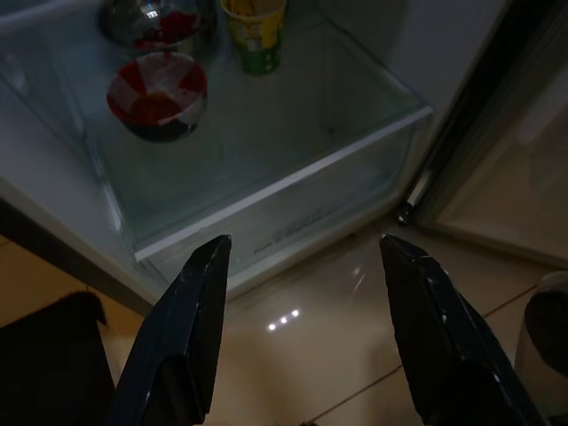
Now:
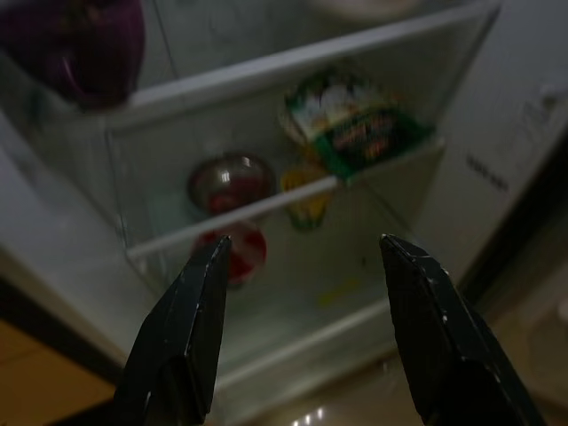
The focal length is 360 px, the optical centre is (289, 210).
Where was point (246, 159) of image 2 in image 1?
out of view
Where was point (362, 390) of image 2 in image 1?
[336, 267]
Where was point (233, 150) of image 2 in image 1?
out of view
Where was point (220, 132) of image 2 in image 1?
out of view
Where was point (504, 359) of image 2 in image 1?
on the gripper
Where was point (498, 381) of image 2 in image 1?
on the gripper
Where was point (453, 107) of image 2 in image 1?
out of view
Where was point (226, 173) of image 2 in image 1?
[150, 6]
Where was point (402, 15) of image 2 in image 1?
out of view
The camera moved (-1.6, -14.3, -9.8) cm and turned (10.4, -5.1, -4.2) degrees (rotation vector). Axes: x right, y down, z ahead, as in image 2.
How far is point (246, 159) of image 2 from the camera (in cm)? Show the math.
Same point in image 1: out of view, so can't triangulate
Depth by eye ≈ 69.2 cm
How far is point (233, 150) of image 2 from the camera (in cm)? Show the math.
Same point in image 1: out of view, so can't triangulate
Depth by eye ≈ 69.5 cm
